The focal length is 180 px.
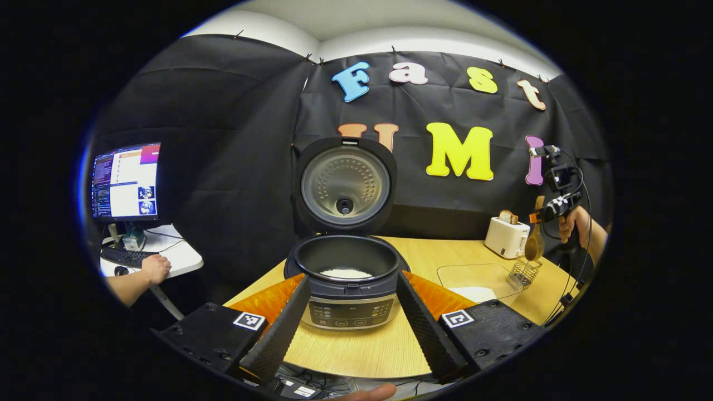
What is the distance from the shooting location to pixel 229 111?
0.59 m

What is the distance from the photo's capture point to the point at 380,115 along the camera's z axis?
822mm

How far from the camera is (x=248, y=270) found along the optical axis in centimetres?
82.9

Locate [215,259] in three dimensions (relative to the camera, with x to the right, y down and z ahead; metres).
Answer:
(-0.742, 0.345, 0.674)

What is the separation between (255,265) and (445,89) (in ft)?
5.07

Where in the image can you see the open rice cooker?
[345, 268]

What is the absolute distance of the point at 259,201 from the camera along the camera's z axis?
85.7 centimetres

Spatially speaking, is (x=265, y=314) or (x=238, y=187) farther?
(x=238, y=187)

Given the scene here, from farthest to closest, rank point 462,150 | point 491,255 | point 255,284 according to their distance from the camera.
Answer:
point 462,150 > point 491,255 > point 255,284

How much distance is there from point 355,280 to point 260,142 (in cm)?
91.1

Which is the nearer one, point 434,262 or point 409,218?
point 434,262

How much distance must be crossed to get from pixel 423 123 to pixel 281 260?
1.20 meters

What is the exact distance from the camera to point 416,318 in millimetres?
84

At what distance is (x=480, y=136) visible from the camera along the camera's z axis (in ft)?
2.04

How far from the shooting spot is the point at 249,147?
75.7 centimetres

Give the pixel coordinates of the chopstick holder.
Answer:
(523, 273)

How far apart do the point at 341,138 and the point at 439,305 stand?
1.053 feet

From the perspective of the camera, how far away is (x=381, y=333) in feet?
0.76

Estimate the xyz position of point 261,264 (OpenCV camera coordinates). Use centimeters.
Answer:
(-56.5, 42.5, 89.8)
